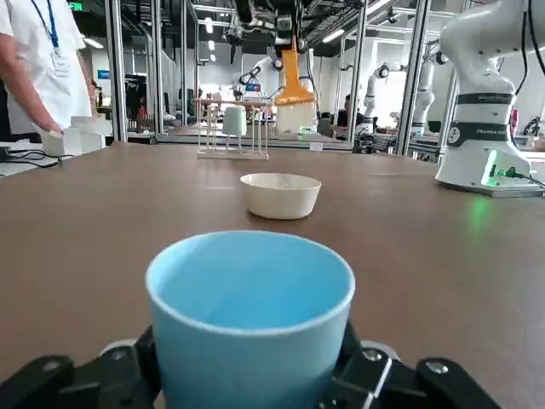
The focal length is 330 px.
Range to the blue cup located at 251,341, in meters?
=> 0.085 meters.
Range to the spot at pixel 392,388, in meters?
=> 0.090 meters.
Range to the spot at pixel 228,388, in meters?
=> 0.091 meters.
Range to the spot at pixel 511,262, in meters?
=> 0.357 meters.
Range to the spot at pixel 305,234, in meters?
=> 0.409 meters.
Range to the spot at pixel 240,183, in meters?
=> 0.679 meters.
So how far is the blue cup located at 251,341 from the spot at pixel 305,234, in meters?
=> 0.327 meters.
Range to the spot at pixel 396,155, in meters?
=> 1.431 meters.
